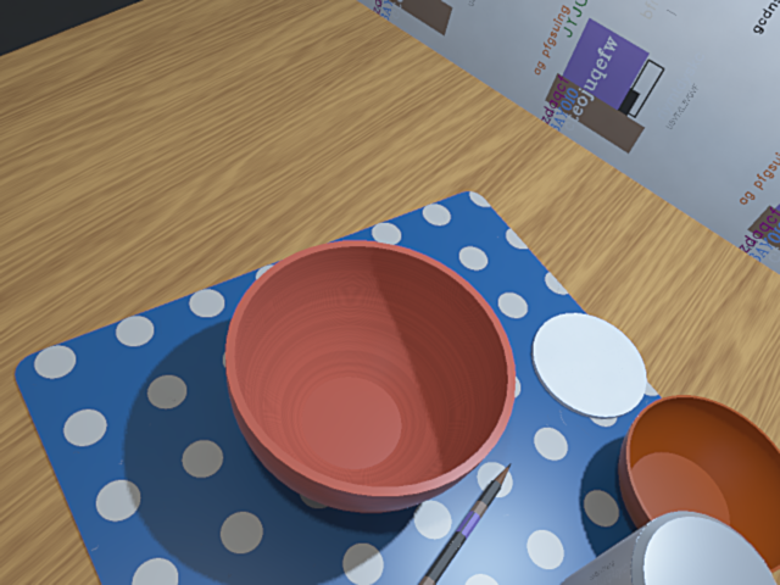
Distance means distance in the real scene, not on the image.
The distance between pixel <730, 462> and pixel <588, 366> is 111 mm.
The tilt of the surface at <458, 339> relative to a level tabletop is 73°.
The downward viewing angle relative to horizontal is 52°.
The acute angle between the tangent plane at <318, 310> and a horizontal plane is 61°.
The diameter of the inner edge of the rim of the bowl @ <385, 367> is 151 mm.
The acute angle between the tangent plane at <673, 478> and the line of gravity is 90°.
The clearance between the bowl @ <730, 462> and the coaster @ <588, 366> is 26 mm.
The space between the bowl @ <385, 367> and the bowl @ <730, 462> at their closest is 86 mm.
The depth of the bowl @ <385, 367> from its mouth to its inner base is 85 mm.
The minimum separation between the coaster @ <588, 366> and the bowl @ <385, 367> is 79 mm.
